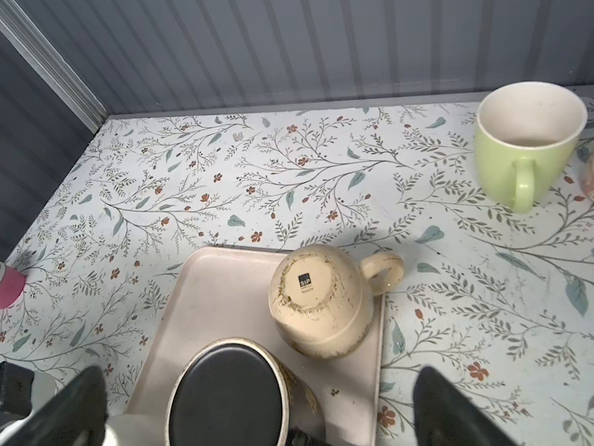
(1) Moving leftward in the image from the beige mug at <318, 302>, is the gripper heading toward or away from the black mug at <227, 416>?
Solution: toward
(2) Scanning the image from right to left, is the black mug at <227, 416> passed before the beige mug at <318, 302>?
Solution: no
